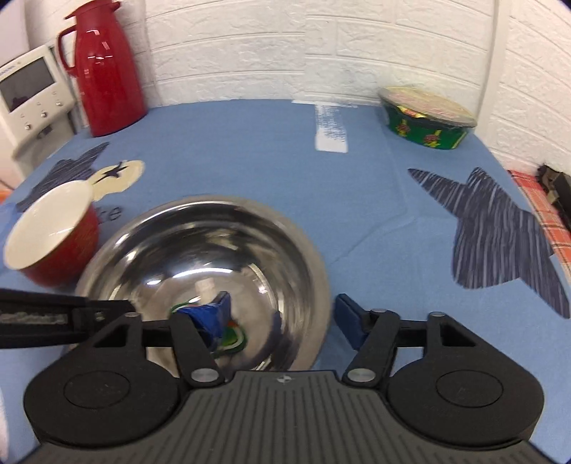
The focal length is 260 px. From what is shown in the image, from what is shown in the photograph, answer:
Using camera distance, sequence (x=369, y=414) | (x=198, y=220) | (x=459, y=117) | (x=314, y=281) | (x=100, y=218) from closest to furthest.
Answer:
(x=369, y=414) → (x=314, y=281) → (x=198, y=220) → (x=100, y=218) → (x=459, y=117)

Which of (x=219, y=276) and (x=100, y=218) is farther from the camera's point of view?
(x=100, y=218)

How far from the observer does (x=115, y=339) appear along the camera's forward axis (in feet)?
0.232

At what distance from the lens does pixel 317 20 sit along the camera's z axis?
343mm

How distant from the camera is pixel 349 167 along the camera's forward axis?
0.280 meters

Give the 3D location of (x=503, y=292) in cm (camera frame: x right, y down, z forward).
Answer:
(17.7, 4.9, 15.9)

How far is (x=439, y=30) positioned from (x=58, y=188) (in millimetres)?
588

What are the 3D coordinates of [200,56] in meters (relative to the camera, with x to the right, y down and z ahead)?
(-0.163, -0.339, 0.413)

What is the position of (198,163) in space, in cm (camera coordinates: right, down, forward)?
(-10.3, -8.1, 29.7)

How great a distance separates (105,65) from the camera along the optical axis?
13.36 inches

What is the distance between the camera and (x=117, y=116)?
409 millimetres

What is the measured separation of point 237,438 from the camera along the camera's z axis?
3.7 centimetres

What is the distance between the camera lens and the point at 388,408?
0.045 m

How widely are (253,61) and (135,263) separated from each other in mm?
432

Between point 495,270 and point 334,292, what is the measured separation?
0.483 ft

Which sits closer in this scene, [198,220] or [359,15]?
[198,220]

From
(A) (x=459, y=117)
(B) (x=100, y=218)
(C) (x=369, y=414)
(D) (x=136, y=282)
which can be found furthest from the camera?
(A) (x=459, y=117)

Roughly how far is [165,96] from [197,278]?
497 millimetres

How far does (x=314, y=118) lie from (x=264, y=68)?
0.156 meters

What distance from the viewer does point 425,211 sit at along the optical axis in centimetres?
22.8

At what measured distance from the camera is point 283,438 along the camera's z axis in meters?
0.038

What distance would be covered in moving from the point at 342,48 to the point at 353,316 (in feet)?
1.472
